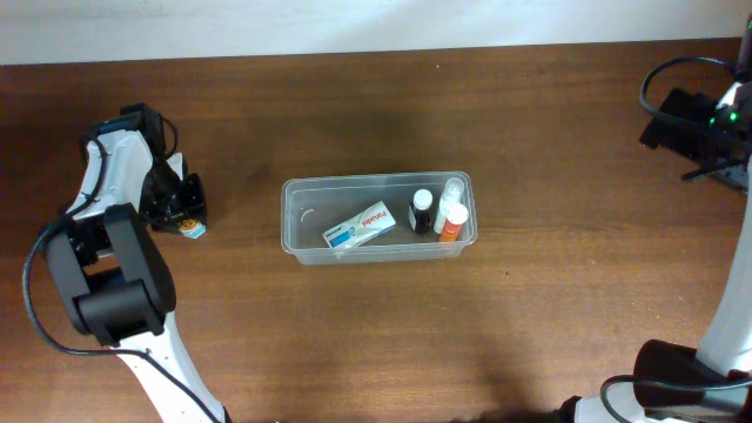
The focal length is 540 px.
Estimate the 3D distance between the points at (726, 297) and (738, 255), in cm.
3.6
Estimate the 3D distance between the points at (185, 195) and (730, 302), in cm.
72.7
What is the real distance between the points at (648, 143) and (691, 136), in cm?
4.5
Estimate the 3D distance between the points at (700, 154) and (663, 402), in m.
0.264
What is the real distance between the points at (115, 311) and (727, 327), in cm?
55.4
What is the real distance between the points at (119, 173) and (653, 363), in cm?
58.4
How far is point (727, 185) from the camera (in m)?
0.572
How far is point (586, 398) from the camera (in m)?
0.673
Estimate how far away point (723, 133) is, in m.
0.493
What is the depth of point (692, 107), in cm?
56.9
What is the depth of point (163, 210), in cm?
83.9
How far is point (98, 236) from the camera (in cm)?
55.6
